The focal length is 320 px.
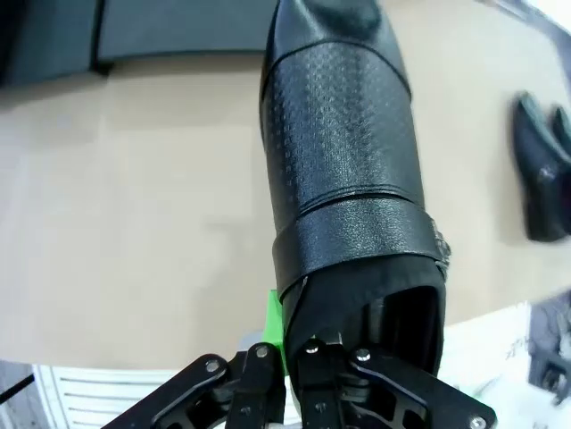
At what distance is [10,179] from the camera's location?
0.30 meters

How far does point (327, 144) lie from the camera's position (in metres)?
0.11

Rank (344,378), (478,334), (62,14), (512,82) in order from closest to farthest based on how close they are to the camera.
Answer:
(344,378)
(62,14)
(512,82)
(478,334)

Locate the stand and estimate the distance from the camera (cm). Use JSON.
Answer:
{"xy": [179, 30], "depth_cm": 28.4}

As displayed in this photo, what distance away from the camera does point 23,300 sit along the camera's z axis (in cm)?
29.8

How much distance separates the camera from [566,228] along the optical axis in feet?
1.22

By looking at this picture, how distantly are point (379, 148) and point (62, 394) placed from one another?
2.054 feet

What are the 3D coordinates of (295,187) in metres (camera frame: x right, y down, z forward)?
(0.002, -0.012, 0.117)

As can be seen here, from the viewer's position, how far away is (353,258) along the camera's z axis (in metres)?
0.10

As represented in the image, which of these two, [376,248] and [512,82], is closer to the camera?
[376,248]

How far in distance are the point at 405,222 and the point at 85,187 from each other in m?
0.35

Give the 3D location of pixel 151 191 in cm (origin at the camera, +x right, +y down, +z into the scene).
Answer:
(-15.4, -3.4, 33.9)

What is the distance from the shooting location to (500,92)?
0.45 m

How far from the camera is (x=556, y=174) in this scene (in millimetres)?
369

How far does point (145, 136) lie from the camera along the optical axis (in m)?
0.34

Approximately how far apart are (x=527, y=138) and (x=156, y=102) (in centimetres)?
54.9

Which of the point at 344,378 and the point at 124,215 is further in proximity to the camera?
the point at 124,215

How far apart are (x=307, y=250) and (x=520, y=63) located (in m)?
0.67
